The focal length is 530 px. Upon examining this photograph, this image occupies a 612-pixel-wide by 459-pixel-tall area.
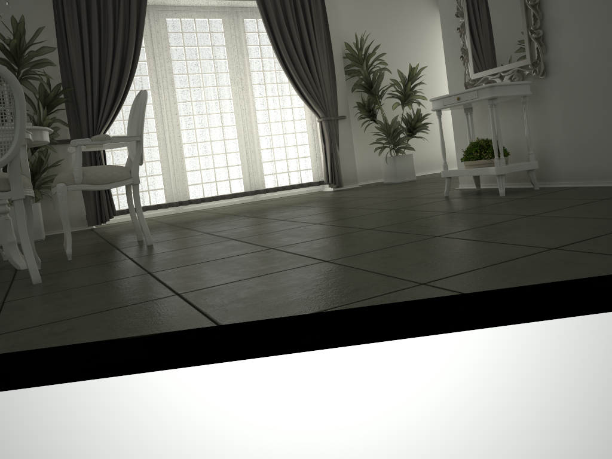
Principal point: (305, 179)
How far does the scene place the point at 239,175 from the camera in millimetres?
6345

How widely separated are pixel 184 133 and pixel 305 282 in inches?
181

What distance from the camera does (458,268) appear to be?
5.76 ft

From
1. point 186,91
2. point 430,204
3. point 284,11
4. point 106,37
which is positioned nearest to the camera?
point 430,204

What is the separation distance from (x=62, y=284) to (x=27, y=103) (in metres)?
3.75

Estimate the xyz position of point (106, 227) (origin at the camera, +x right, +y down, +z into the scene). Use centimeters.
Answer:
(-211, 50, 557)

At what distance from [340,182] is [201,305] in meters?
5.19

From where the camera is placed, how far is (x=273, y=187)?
653 cm

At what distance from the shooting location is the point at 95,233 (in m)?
4.91

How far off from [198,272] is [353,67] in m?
5.78

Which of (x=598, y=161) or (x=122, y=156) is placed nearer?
(x=598, y=161)

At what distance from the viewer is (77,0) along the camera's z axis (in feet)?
18.1

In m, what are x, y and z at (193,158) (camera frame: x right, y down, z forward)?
(-1.30, -0.25, 6.11)

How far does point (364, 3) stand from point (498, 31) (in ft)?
12.6

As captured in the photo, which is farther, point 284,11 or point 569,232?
point 284,11

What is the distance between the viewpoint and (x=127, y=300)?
1.91 metres

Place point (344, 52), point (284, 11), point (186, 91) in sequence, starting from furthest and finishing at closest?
1. point (344, 52)
2. point (284, 11)
3. point (186, 91)

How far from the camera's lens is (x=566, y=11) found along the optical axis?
3.70 m

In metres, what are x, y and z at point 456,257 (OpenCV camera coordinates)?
(0.55, 0.29, 1.92)

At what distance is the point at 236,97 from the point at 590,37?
13.1 ft

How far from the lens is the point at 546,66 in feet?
12.8

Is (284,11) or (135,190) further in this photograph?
(284,11)

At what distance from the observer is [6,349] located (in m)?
1.48
